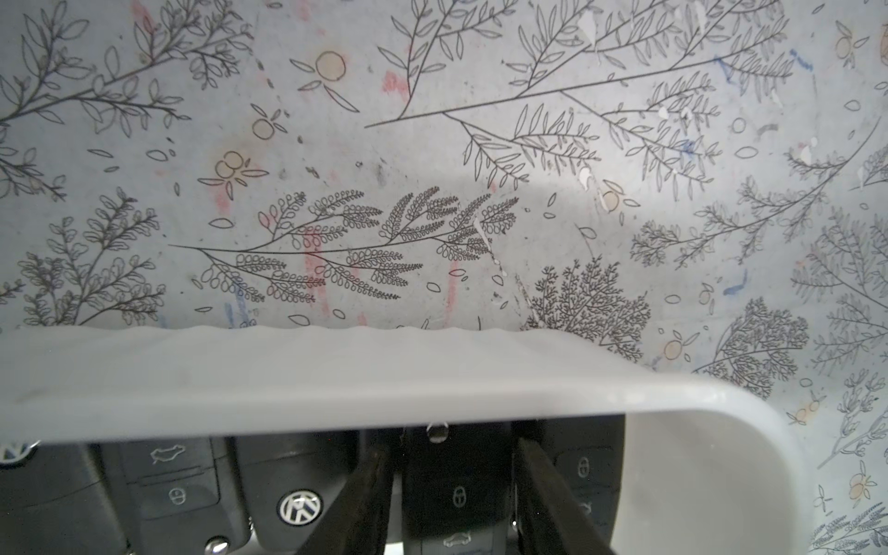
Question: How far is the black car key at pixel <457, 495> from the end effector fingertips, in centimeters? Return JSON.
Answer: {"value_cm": 1.0}

